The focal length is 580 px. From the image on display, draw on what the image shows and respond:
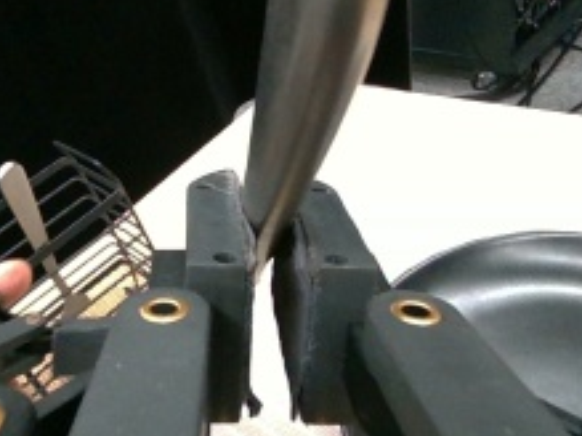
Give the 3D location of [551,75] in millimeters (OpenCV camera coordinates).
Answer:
(689, -384, 1650)

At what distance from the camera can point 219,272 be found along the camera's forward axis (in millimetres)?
79

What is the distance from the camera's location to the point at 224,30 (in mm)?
1404

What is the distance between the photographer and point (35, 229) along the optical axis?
0.934 feet

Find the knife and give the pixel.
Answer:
(320, 30)

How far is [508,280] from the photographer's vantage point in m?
0.358

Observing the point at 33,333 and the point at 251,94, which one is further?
the point at 251,94

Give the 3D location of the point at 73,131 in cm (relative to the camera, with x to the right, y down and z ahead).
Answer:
(-46.7, -18.5, 118.1)

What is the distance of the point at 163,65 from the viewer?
1304 millimetres

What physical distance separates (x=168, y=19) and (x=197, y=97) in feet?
0.674

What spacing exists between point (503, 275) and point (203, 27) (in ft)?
3.806

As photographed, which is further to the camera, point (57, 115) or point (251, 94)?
point (251, 94)

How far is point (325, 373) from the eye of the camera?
0.276ft

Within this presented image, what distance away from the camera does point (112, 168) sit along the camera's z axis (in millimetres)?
1283

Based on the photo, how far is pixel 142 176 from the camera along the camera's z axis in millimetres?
1355

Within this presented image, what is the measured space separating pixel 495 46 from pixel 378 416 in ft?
5.356

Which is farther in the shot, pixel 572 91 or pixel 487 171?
pixel 572 91

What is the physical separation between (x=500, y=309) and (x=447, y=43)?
4.669ft
